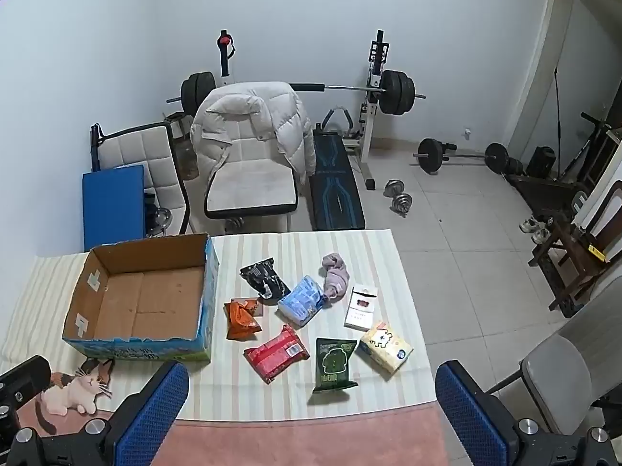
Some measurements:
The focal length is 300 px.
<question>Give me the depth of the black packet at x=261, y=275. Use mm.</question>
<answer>About 654 mm from the camera.</answer>
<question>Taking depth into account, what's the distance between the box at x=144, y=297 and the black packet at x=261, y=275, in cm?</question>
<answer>Straight line: 29.2 cm.</answer>
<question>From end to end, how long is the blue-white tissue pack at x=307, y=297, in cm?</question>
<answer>Maybe 10.0 cm.</answer>
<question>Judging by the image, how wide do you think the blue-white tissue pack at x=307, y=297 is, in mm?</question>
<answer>Something like 69 mm.</answer>
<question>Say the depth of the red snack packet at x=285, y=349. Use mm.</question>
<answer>Its depth is about 555 mm.</answer>
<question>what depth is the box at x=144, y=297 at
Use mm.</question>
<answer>The depth is 621 mm.</answer>
